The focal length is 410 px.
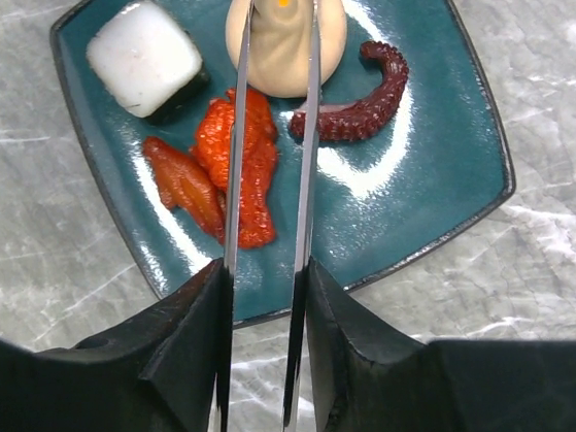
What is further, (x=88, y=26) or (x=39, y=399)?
(x=88, y=26)

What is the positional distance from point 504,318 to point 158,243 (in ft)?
0.58

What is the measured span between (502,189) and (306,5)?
0.11 meters

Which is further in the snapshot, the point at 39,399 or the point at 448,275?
the point at 448,275

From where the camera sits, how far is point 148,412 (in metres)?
0.07

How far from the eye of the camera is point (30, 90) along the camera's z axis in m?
0.22

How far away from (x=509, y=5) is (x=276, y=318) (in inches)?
7.53

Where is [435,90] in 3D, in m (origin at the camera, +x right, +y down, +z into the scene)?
(0.067, -0.058, 0.187)

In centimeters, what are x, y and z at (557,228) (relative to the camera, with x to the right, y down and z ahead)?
(13.4, 0.6, 20.3)

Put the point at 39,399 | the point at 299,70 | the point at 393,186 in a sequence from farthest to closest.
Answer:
the point at 393,186
the point at 299,70
the point at 39,399

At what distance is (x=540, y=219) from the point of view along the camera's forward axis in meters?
0.20

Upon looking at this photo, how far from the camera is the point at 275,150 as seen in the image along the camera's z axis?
0.19 m

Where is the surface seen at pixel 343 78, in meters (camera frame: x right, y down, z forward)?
(0.027, -0.066, 0.196)

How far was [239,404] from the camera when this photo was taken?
21.6 cm

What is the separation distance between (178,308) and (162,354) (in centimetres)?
2.3

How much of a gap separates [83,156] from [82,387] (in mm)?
178

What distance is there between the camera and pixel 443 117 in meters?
0.19

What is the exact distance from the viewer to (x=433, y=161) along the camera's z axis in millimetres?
187

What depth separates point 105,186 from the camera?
19.8 centimetres

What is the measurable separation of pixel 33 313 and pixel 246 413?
0.13 m

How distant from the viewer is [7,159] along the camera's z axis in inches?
8.75

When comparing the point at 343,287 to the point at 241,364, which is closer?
the point at 343,287

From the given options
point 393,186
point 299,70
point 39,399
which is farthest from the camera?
point 393,186
